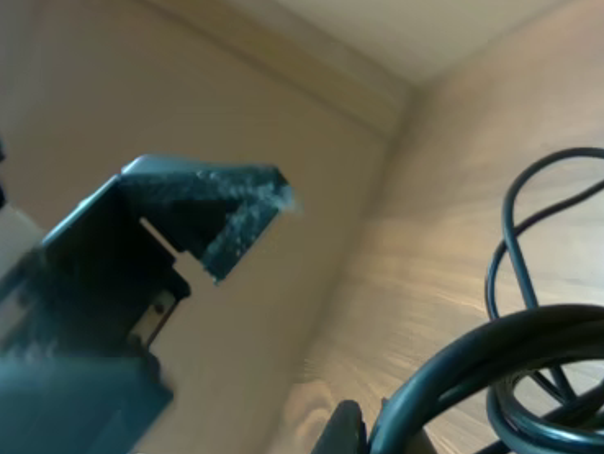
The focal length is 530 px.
Which sits further from the lens, point (x=12, y=340) or point (x=112, y=130)? Format: JSON -> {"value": "point (x=112, y=130)"}
Which sits further from the lens, point (x=94, y=40) or point (x=464, y=258)? Format: JSON -> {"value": "point (x=94, y=40)"}
Which sits further from the lens, point (x=169, y=292) or point (x=354, y=161)? Format: JSON -> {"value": "point (x=354, y=161)"}
